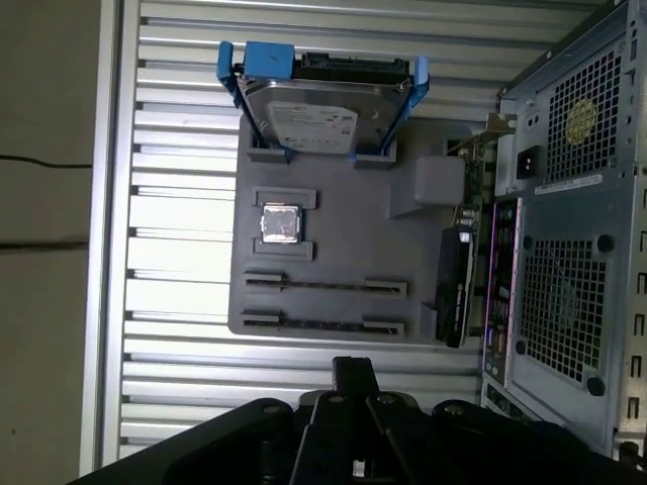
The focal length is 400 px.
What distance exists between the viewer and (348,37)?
1.230 feet

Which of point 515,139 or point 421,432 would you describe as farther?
point 515,139

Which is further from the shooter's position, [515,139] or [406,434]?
[515,139]

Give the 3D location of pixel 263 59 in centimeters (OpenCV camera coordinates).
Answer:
(-3.3, -10.2, 21.5)

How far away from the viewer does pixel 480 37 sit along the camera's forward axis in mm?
376

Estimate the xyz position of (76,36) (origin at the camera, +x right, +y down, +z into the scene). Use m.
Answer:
(-0.719, -0.609, 1.147)

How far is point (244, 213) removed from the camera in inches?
14.40

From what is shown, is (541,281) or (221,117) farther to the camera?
(221,117)

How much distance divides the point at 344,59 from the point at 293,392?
29.1cm

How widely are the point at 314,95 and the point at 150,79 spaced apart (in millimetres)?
220

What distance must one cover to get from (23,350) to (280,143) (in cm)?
125.7

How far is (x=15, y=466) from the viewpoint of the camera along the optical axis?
47.15 inches

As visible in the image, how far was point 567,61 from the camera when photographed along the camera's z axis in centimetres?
28.4

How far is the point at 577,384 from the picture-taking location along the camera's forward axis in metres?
0.241

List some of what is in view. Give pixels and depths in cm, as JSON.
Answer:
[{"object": "grey holder", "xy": [334, 253], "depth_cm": 36.8}]

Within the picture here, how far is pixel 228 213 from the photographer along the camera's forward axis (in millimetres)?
372

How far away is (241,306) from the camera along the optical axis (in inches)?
14.46

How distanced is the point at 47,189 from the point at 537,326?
131.5cm
